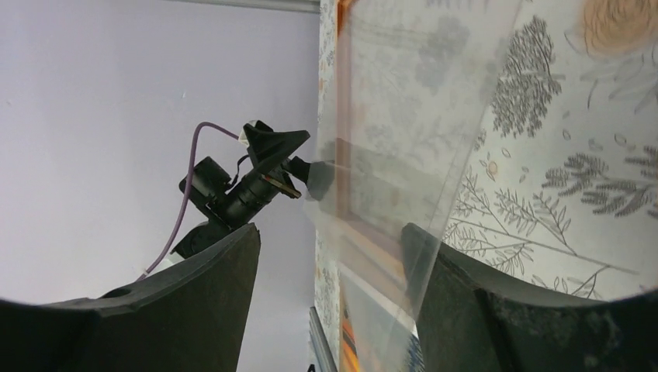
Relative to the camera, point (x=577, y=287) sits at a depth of 158 millimetres.
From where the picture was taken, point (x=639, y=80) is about 131 millimetres away.
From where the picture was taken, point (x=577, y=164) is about 156 millimetres away.
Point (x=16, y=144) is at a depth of 636 millimetres.
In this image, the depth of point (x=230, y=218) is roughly 529 millimetres.
